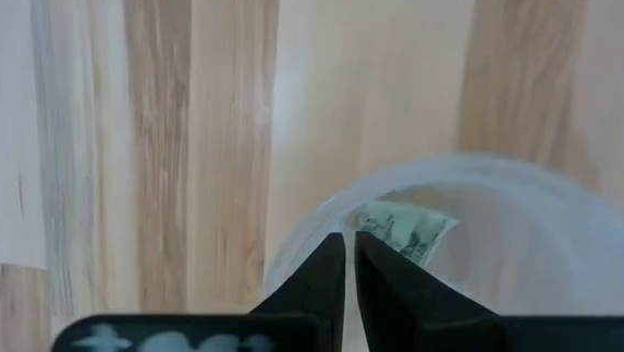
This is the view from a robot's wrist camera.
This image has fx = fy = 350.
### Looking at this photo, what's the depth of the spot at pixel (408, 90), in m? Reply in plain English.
In camera coordinates, the spot at pixel (408, 90) has a depth of 0.159 m.

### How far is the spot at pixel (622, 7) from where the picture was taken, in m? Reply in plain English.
Relative to the camera, the spot at pixel (622, 7) sits at a depth of 0.142 m.

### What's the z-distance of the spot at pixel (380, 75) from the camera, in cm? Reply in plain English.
The spot at pixel (380, 75) has a depth from the camera of 16.0 cm.

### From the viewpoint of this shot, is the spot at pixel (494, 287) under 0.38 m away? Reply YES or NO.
YES

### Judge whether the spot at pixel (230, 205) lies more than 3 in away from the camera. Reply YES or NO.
YES

